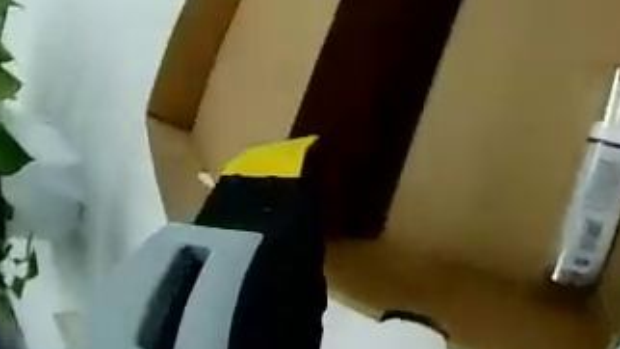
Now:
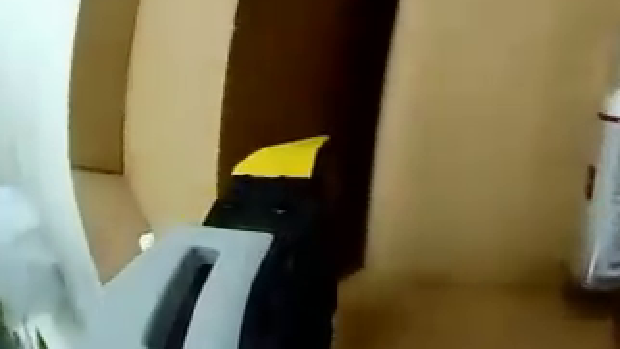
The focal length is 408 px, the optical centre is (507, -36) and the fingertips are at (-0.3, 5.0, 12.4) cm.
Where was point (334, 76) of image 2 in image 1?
[389, 84]
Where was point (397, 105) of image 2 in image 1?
[434, 112]
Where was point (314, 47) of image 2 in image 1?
[379, 60]
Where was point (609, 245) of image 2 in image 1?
[576, 244]
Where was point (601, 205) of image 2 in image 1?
[575, 209]
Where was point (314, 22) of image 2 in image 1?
[382, 43]
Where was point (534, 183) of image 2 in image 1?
[529, 186]
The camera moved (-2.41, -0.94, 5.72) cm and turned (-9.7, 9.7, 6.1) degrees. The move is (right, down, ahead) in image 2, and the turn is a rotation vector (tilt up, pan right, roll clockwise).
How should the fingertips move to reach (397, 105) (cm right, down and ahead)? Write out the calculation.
Match in image 1: (434, 112)
Lens distortion: large, but it mostly cancels out here
Without the rotation = (434, 112) rotated by (9.7, -9.7, -6.1) degrees = (378, 53)
Shift in y = 53 - 105 = -52 px
Pixels from centre = 53 - (-36) = 89 px
Depth = (focal length * move down - pixels from centre * move ahead) / shift = (408 * (-0.94) - 89 * 5.72) / (-52) = (-383.52 - 509.08) / (-52) = -892.6 / (-52) = 17.2 cm
Right of the camera ~ -5.0 cm
Down from the camera ~ 6.4 cm
Offset = (right, down, depth) - fingertips = (-5.0, 6.4, 17.2) - (-0.3, 5.0, 12.4) = (-4.7, 1.4, 4.8) cm
If I closed now, would that point be between the fingertips? no
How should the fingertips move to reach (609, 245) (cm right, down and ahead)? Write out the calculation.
Match in image 1: (576, 244)
Lens distortion: large, but it mostly cancels out here
Without the rotation = (576, 244) rotated by (9.7, -9.7, -6.1) degrees = (526, 144)
Shift in y = 144 - 245 = -101 px
Pixels from centre = 144 - (-36) = 180 px
Depth = (focal length * move down - pixels from centre * move ahead) / shift = (408 * (-0.94) - 180 * 5.72) / (-101) = (-383.52 - 1029.6) / (-101) = -1413.12 / (-101) = 14.0 cm
Right of the camera ~ 4.3 cm
Down from the camera ~ 12.0 cm
Offset = (right, down, depth) - fingertips = (4.3, 12.0, 14.0) - (-0.3, 5.0, 12.4) = (4.6, 7.0, 1.6) cm
If I closed now, would that point be between the fingertips? no
